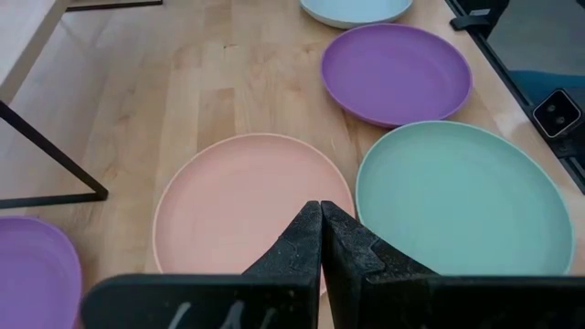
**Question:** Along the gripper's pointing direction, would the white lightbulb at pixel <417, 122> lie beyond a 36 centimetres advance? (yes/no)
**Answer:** No white lightbulb in this image.

**Question:** How far forward of the tool tip is the peach plate at pixel <239, 201>, along the tool axis in cm? Digits only.
**Answer:** 19.4

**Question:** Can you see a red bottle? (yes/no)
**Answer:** No.

